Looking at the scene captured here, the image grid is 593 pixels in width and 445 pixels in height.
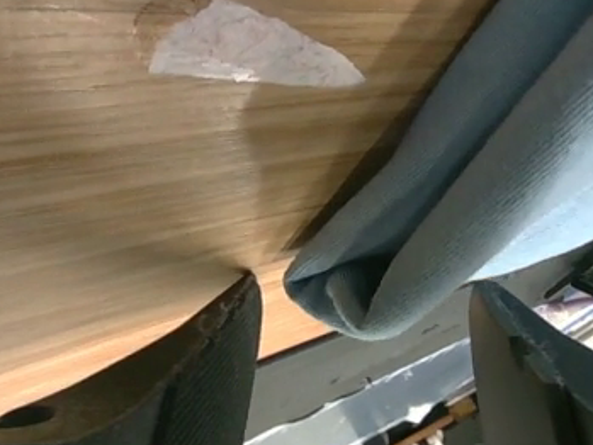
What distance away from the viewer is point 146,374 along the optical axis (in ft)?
0.301

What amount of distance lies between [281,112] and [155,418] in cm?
4.5

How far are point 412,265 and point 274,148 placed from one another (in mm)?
37

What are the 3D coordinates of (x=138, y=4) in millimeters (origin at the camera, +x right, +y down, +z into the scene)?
(-15, -22, 67)

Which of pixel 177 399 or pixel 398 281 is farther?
pixel 398 281

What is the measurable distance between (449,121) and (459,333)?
0.301 metres

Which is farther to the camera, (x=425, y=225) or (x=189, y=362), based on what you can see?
(x=425, y=225)

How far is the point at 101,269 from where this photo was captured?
11.4 cm

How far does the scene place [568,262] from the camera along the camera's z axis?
1.208ft

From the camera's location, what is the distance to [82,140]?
0.270ft

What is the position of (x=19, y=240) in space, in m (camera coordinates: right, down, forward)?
(-0.037, 0.002, 0.095)

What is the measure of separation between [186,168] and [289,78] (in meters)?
0.020

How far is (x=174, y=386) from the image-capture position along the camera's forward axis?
0.283 ft

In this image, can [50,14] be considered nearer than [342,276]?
Yes

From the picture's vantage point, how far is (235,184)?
109mm

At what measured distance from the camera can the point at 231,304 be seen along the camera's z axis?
12.2 centimetres

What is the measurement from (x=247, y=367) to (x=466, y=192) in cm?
5.3

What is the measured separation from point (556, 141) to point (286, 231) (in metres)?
0.059

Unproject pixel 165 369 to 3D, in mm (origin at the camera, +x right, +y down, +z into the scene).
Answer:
(-17, 20, 92)

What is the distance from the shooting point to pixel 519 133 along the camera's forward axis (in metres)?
0.099

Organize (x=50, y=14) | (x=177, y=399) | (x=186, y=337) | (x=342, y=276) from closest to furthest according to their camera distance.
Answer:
(x=50, y=14), (x=177, y=399), (x=186, y=337), (x=342, y=276)

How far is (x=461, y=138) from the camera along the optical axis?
0.108 metres

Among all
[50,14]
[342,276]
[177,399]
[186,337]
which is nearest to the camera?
[50,14]
